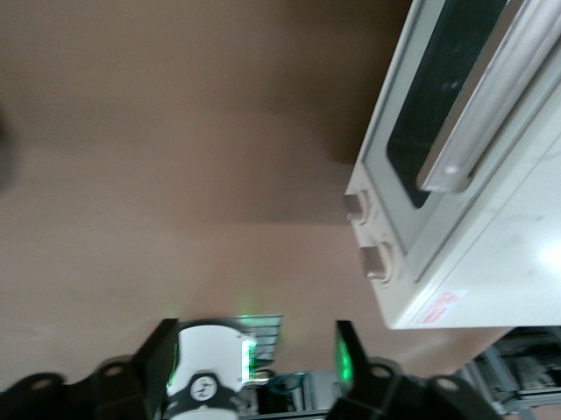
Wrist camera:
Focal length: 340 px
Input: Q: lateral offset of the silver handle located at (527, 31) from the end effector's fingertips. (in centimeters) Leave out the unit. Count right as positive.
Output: 11.2
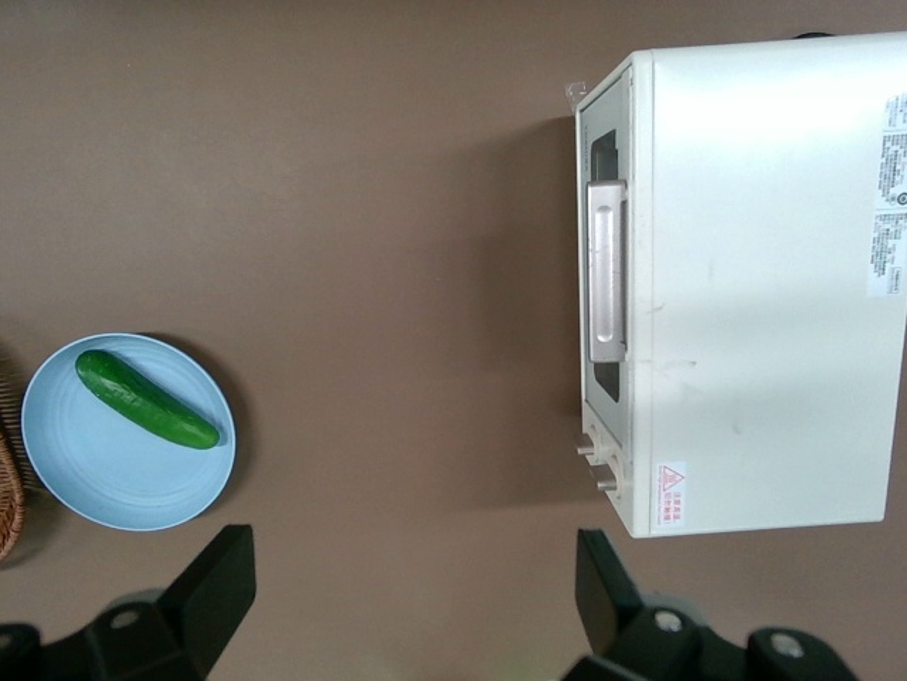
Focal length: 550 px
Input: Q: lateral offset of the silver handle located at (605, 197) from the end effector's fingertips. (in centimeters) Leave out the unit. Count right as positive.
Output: 11.3
